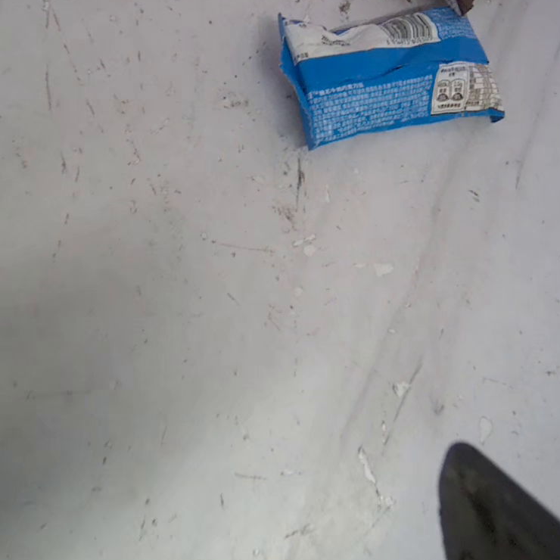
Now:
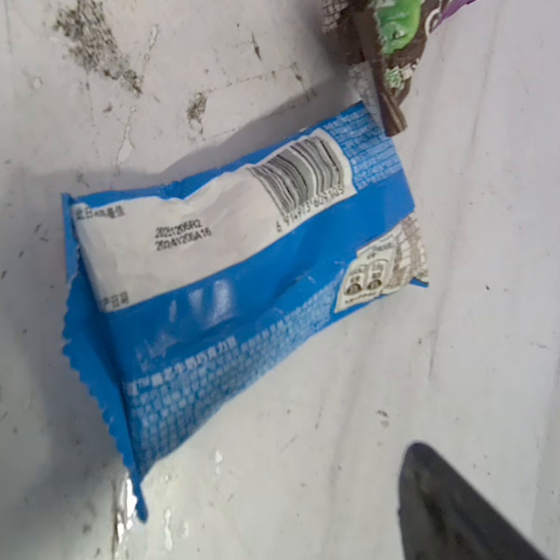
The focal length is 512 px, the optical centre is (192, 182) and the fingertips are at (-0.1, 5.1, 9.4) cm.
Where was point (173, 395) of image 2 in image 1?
[330, 102]
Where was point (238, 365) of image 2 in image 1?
[365, 100]
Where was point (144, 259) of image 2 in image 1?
[316, 45]
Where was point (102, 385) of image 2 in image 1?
[296, 84]
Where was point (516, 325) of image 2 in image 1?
out of view
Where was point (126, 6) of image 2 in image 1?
out of view
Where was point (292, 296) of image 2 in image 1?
[398, 74]
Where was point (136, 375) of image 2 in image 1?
[312, 89]
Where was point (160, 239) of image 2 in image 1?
[324, 41]
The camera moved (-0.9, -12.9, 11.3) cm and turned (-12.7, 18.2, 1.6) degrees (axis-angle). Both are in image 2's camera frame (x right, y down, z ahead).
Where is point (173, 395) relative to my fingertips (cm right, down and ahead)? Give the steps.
Same point in image 1: (330, 102)
Lens distortion: small
With the camera's turn undone = (330, 102) rotated by (12.7, -18.2, -1.6) degrees = (163, -18)
Shift in y = -18 - 395 = -413 px
Pixels from centre = -18 - 182 = -200 px
Depth = (focal length · move down - pixels from centre · move ahead) / shift = (512 · (-12.9) - (-200) · 11.3) / (-413) = (-6604.8 - (-2260)) / (-413) = -4344.8 / (-413) = 10.5 cm
Right of the camera ≈ -0.4 cm
Down from the camera ≈ 4.1 cm
Offset = (right, down, depth) - fingertips = (-0.4, 4.1, 10.5) - (-0.1, 5.1, 9.4) = (-0.3, -1.0, 1.1) cm
Between the fingers? maybe
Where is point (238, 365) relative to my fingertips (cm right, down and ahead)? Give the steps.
Same point in image 1: (365, 100)
Lens distortion: small
With the camera's turn undone = (365, 100) rotated by (12.7, -18.2, -1.6) degrees = (197, -18)
Shift in y = -18 - 365 = -383 px
Pixels from centre = -18 - 182 = -200 px
Depth = (focal length · move down - pixels from centre · move ahead) / shift = (512 · (-12.9) - (-200) · 11.3) / (-383) = (-6604.8 - (-2260)) / (-383) = -4344.8 / (-383) = 11.3 cm
Right of the camera ≈ 1.0 cm
Down from the camera ≈ 3.8 cm
Offset = (right, down, depth) - fingertips = (1.0, 3.8, 11.3) - (-0.1, 5.1, 9.4) = (1.1, -1.3, 1.9) cm
Between the fingers? no
